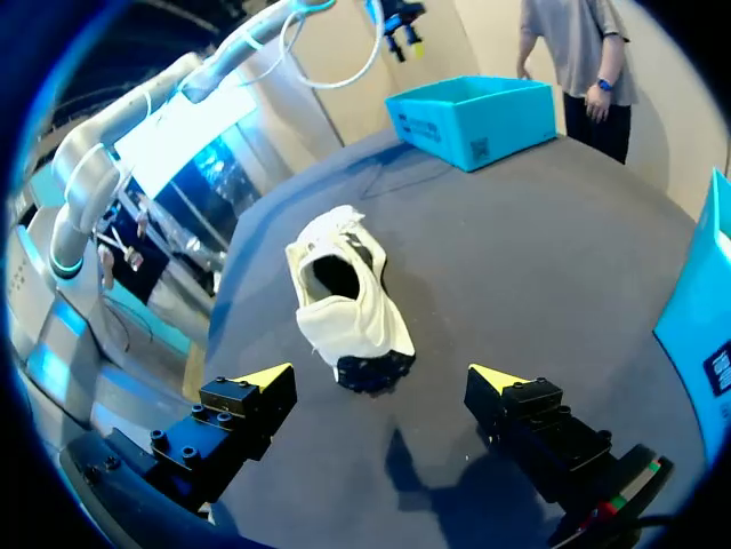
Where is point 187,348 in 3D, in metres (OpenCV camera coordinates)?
(-1.969, 0.677, 1.788)

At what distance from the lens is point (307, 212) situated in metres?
0.56

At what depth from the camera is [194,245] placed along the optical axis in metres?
1.94

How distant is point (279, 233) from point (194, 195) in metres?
1.86

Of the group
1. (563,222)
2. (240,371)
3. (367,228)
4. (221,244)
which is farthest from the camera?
(221,244)

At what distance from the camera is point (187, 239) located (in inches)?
73.97

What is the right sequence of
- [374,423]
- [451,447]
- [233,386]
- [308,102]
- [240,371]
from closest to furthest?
[233,386] < [451,447] < [374,423] < [240,371] < [308,102]

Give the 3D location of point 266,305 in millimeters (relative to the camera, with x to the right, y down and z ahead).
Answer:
(-207, 44, 397)

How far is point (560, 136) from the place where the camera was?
15.49 inches

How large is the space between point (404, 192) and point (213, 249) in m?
2.42

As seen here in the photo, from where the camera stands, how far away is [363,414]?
222 mm

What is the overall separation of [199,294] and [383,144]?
4.849 feet

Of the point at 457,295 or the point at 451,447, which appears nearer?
the point at 451,447

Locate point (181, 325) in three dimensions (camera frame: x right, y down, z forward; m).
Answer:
(-1.304, 0.285, 1.142)

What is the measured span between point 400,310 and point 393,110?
56.6cm

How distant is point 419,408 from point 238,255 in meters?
0.63

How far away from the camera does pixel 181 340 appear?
5.687ft

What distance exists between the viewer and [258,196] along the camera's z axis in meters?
1.92

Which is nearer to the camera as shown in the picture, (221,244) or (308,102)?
(308,102)

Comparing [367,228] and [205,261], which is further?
[205,261]

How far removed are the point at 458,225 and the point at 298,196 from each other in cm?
52.7

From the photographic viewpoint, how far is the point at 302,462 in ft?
0.67

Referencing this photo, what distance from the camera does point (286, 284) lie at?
41.2 cm
